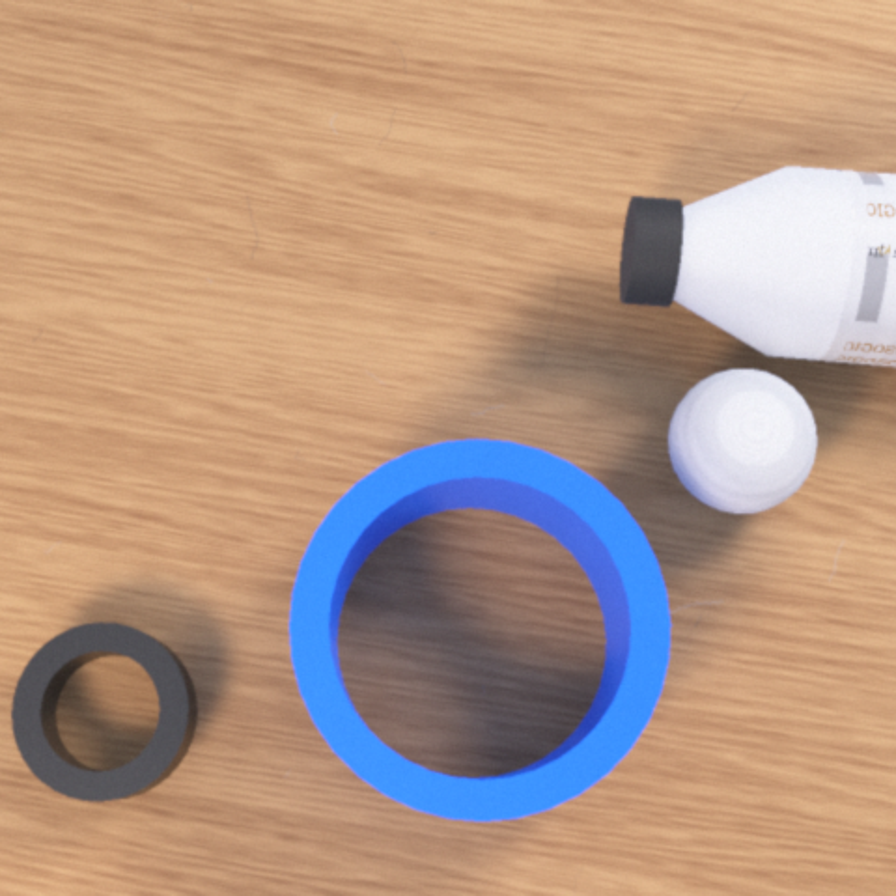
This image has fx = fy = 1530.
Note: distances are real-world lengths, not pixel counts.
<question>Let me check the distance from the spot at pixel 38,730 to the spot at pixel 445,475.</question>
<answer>129 millimetres</answer>
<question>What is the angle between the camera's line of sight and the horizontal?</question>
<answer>78 degrees</answer>
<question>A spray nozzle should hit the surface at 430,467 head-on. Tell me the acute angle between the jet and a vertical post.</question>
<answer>0 degrees</answer>
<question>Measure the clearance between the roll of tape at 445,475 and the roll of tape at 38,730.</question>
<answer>31 millimetres</answer>
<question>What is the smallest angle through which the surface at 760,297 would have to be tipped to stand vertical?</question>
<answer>39 degrees</answer>
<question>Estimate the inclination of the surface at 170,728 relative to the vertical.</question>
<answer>90 degrees</answer>
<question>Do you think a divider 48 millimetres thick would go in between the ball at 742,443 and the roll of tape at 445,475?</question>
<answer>nope</answer>
